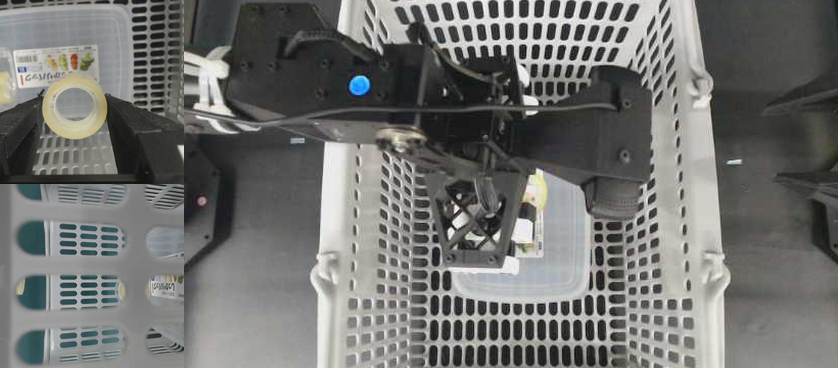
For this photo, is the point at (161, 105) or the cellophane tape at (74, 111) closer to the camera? The cellophane tape at (74, 111).
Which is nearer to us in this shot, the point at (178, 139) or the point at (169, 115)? The point at (178, 139).
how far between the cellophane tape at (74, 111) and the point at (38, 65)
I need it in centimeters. Approximately 8.4 cm.
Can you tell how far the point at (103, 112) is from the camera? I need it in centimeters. Approximately 15.6 cm.
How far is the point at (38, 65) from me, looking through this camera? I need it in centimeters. Approximately 33.4 cm.
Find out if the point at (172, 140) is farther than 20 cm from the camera No.
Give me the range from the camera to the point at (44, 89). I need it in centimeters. Approximately 34.4 cm.
